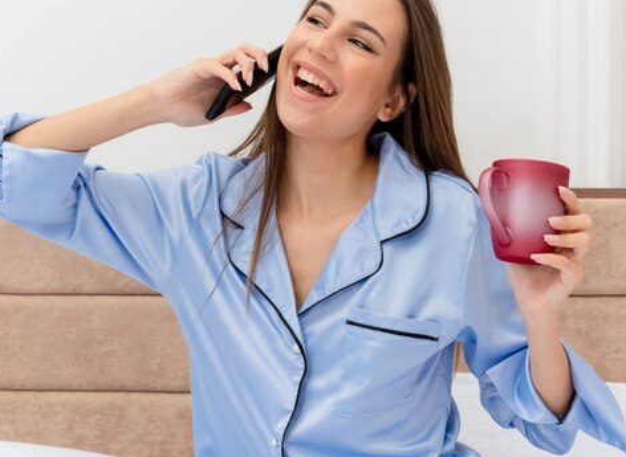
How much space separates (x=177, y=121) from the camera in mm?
1527

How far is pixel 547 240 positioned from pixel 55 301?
109 centimetres

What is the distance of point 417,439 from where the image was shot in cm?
152

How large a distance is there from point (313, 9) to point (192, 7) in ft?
1.93

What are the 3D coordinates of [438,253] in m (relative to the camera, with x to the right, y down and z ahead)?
(0.19, 0.04, 1.52)

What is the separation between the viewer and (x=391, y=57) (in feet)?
5.08

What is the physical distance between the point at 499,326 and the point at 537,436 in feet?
0.59

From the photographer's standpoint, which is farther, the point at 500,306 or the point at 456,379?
the point at 456,379

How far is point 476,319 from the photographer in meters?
1.50

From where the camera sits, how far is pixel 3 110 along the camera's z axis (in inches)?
81.6

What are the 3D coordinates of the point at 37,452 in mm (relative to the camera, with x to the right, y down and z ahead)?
(-441, 359, 1579)

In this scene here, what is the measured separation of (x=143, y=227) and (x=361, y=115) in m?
0.38

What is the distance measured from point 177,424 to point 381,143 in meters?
0.72

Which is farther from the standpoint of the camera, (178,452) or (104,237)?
(178,452)

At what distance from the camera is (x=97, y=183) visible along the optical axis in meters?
1.55

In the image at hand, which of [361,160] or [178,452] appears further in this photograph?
[178,452]

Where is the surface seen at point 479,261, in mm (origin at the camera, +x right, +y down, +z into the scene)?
(258, 51, 1522)

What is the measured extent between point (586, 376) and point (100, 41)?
121cm

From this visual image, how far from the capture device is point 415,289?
1497mm

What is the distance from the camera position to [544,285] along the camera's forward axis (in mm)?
1370

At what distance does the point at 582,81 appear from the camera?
80.1 inches
